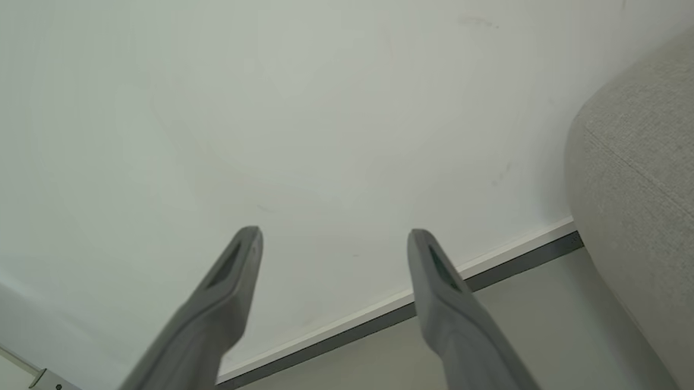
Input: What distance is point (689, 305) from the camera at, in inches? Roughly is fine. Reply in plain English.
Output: In this image, the depth of point (689, 305) is roughly 10 in.
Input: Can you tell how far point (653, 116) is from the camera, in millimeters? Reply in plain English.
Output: Along the camera's viewing axis, point (653, 116) is 311 mm out.
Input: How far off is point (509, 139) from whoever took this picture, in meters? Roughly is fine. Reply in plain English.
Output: The depth of point (509, 139) is 0.57 m.
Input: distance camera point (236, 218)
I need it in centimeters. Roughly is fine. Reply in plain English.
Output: The range from the camera to point (236, 218) is 66 cm.
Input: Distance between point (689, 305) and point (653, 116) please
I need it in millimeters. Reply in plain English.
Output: The segment joining point (689, 305) and point (653, 116) has a length of 159 mm.
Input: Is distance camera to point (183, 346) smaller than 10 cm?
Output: Yes.
